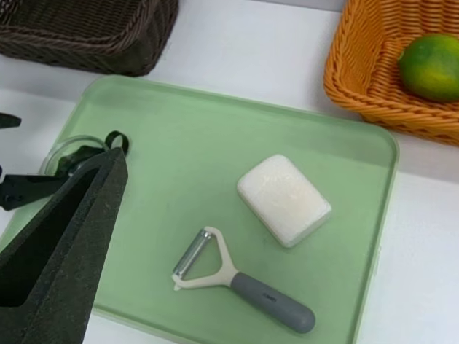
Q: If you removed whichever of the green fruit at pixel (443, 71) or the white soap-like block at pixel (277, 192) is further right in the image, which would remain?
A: the white soap-like block
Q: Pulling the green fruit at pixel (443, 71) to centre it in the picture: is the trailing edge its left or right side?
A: right
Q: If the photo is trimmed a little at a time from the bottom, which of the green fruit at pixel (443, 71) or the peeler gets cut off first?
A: the peeler
